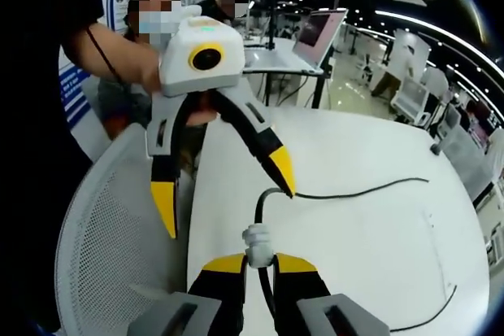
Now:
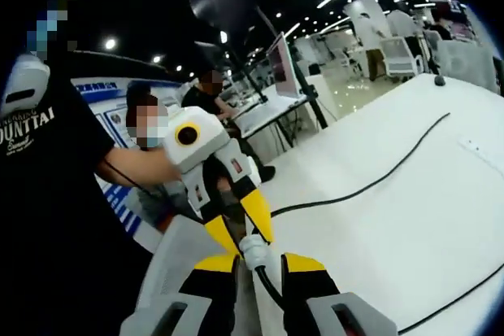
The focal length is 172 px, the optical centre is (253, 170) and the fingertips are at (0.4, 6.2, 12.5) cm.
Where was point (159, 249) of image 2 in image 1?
[101, 162]
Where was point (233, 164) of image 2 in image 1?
[251, 110]
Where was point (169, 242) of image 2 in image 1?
[114, 156]
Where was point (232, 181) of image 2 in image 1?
[254, 130]
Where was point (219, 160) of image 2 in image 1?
[230, 100]
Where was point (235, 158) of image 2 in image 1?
[251, 103]
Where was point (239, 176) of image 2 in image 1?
[262, 127]
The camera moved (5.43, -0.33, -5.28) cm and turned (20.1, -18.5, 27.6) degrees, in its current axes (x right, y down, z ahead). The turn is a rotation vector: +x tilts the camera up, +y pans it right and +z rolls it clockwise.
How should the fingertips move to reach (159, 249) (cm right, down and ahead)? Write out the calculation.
In image 1: (101, 162)
Lens distortion: too large to triangulate
Estimated depth ≈ 26.1 cm
Right of the camera ≈ -17.3 cm
Down from the camera ≈ 14.5 cm
From the fingertips = (right, down, depth) − fingertips = (-17.3, 14.5, 26.1) − (0.4, 6.2, 12.5) = (-17.7, 8.3, 13.6) cm
Between the fingers? no
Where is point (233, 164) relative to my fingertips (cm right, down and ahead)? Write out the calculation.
In image 1: (251, 110)
Lens distortion: small
Without the rotation = (251, 110) rotated by (-20.1, 18.5, -27.6) degrees = (292, 164)
Disparity in x = 292 − 233 = 59 px
Pixels from centre = 292 − 253 = 39 px
Depth = (focal length × move right − pixels from centre × move ahead) ÷ disparity = (172 × 5.43 − 39 × (-5.28)) ÷ 59 = (933.96 − (-205.92)) ÷ 59 = 1139.88 ÷ 59 = 19.3 cm
Right of the camera = (x − centre x) × depth ÷ focal length = (233 − 253) × 19.3 ÷ 172 = -2.2 cm
Down from the camera = (y − centre y) × depth ÷ focal length = (164 − 170) × 19.3 ÷ 172 = -0.7 cm
From the fingertips = (right, down, depth) − fingertips = (-2.2, -0.7, 19.3) − (0.4, 6.2, 12.5) = (-2.6, -6.9, 6.8) cm
Between the fingers? no
